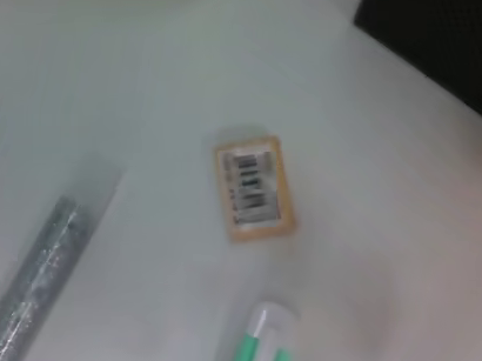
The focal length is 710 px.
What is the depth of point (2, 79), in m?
0.260
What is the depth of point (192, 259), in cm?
23.9
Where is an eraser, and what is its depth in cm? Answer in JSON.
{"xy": [255, 187], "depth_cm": 23.1}
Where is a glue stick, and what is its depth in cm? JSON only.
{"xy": [28, 285], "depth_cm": 23.1}
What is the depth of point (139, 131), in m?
0.251
